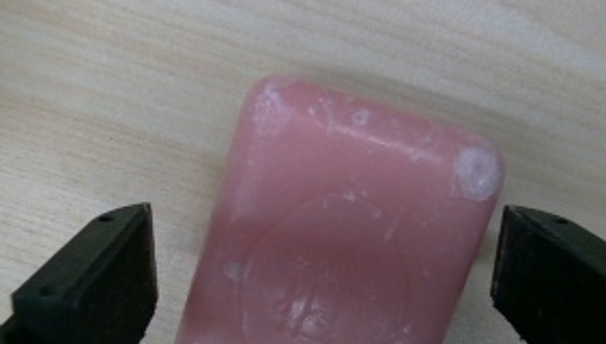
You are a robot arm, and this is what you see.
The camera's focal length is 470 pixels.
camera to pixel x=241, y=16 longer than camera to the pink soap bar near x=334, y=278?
yes

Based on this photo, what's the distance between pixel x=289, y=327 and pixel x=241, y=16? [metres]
around 0.076 m

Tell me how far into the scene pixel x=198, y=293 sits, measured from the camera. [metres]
around 0.094 m

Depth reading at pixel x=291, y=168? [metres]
around 0.090 m

